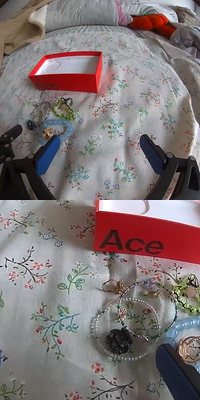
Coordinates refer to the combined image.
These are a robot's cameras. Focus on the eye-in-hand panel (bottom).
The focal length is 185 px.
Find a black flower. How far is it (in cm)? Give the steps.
Pixel: (117, 340)
Opposite edges: (109, 346), (131, 335)
Apparent span = √((131 − 109)² + (346 − 335)²) = 25 px
Actual span ≈ 2.2 cm
Distance = focal length × actual span / apparent span = 185 × 2.2 / 25 = 16.3 cm
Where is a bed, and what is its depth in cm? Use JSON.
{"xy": [12, 231], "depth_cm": 23.0}
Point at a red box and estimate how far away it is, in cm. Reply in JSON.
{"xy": [159, 246], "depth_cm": 18.6}
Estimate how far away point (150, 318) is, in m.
0.166
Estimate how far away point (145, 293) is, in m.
0.179
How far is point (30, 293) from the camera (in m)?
0.185
